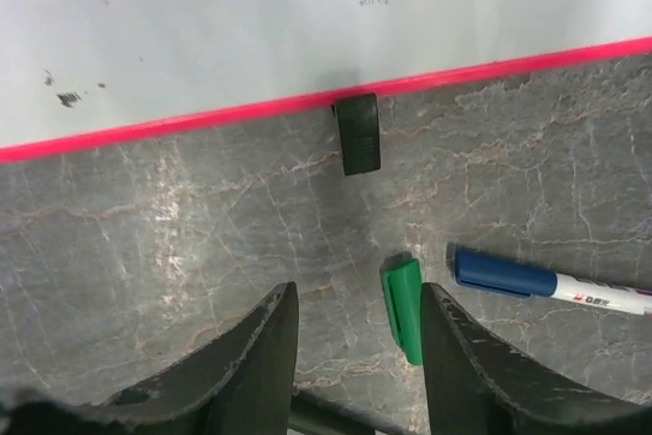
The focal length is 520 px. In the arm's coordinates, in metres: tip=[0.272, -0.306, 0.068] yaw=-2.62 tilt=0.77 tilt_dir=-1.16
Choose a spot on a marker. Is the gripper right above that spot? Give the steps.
Marker: at (490, 273)
Spot straight below the gripper: (344, 262)
Error right in the image ≈ 0.056 m
Error up in the image ≈ -0.003 m
Image right, in the arm's axes = (cos(yaw), sin(yaw)) = (cos(-2.62), sin(-2.62)) = (-0.867, -0.498)
Image up, in the arm's axes = (-sin(yaw), cos(yaw)) = (0.498, -0.867)
Move = error right × image right + error up × image up = 0.056 × (-0.867, -0.498) + (-0.003) × (0.498, -0.867) = (-0.050, -0.025) m
Target = tip + move = (0.272, -0.306) + (-0.050, -0.025) = (0.222, -0.331) m
Distance to move = √((-0.050)² + (-0.025)²) = 0.056 m
Lined up (within 0.02 m)? 0.056 ≥ 0.02, so no
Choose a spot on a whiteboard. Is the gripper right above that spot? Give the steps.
Whiteboard: at (37, 47)
Spot straight below the gripper: (344, 262)
Error right in the image ≈ -0.087 m
Error up in the image ≈ 0.070 m
Image right, in the arm's axes = (cos(yaw), sin(yaw)) = (cos(-2.62), sin(-2.62)) = (-0.867, -0.498)
Image up, in the arm's axes = (-sin(yaw), cos(yaw)) = (0.498, -0.867)
Move = error right × image right + error up × image up = -0.087 × (-0.867, -0.498) + 0.070 × (0.498, -0.867) = (0.110, -0.017) m
Target = tip + move = (0.272, -0.306) + (0.110, -0.017) = (0.382, -0.323) m
Distance to move = √(0.110² + (-0.017)²) = 0.111 m
Lined up (within 0.02 m)? 0.111 ≥ 0.02, so no
